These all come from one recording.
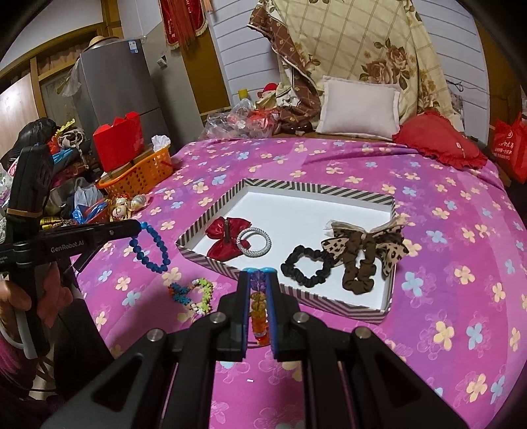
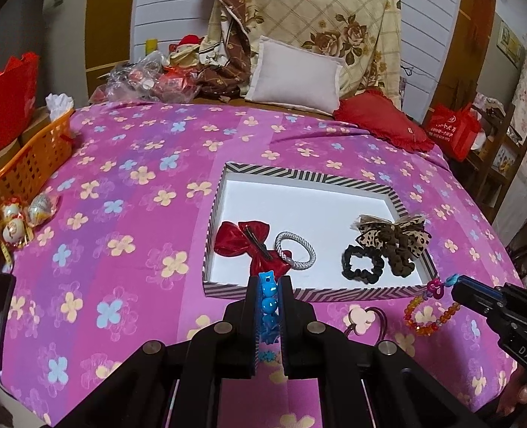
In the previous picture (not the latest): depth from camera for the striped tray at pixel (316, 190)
377 mm
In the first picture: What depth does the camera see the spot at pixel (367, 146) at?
540 mm
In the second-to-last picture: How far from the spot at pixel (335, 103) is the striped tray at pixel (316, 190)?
726 mm
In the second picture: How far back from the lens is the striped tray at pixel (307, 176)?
398 mm
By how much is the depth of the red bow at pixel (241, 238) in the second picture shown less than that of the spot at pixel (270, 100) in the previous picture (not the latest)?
702 mm
